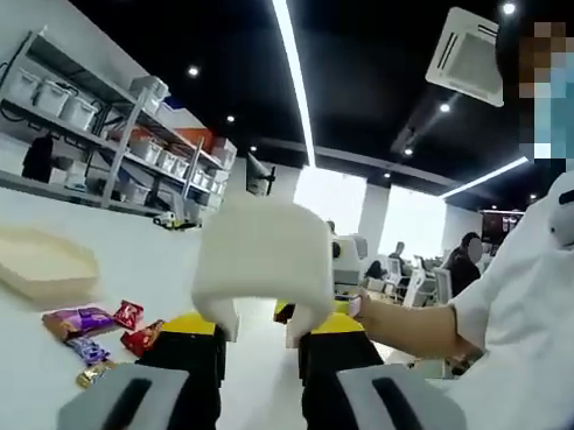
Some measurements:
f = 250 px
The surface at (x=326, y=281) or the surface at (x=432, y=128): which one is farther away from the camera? The surface at (x=432, y=128)
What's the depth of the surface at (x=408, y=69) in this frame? 2.18 m
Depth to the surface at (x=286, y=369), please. 0.24 m
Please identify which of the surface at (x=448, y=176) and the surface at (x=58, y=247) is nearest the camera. The surface at (x=58, y=247)
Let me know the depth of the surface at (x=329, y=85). 2.99 m
